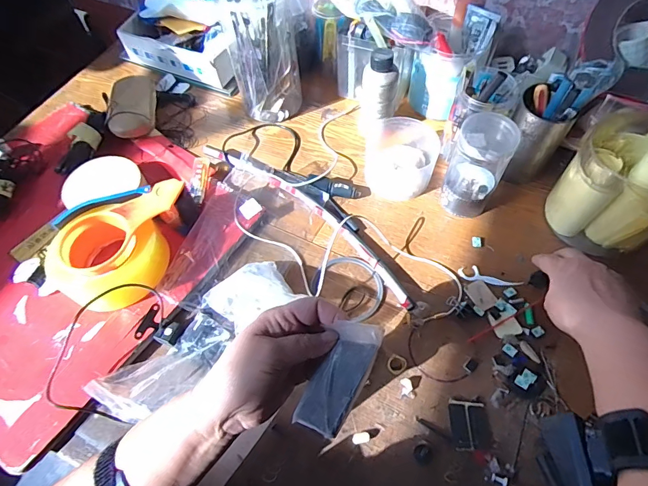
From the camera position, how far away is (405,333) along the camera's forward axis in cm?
44.5

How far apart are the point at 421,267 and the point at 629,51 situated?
356mm

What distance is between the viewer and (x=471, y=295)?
0.462m

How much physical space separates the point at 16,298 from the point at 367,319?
1.376 ft

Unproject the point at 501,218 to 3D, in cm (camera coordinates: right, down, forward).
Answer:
(23.6, -3.3, 52.1)

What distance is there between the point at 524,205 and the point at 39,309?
0.623 m

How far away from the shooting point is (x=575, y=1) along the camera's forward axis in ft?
1.646

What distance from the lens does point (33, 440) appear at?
1.256ft

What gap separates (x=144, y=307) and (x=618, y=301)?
0.473 meters

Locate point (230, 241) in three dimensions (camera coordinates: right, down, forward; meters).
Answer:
(-0.118, -0.002, 0.500)

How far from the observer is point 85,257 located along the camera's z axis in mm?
484

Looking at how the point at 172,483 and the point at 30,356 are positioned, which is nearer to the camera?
the point at 172,483

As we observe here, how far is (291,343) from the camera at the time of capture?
0.283 metres

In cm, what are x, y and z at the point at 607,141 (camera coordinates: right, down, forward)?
(33.0, -11.9, 45.8)

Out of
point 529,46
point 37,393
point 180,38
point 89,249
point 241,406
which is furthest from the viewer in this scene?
point 180,38

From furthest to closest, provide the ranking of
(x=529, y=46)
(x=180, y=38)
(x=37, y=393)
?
(x=180, y=38), (x=529, y=46), (x=37, y=393)

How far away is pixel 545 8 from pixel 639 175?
26.7 centimetres

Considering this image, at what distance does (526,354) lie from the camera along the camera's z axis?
1.381ft

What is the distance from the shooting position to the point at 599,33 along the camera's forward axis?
0.464 m

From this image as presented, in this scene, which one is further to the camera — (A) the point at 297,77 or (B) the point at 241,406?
(A) the point at 297,77

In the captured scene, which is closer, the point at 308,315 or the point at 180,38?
the point at 308,315

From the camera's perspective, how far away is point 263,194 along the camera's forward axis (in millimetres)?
544

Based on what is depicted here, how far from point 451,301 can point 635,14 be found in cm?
42.3
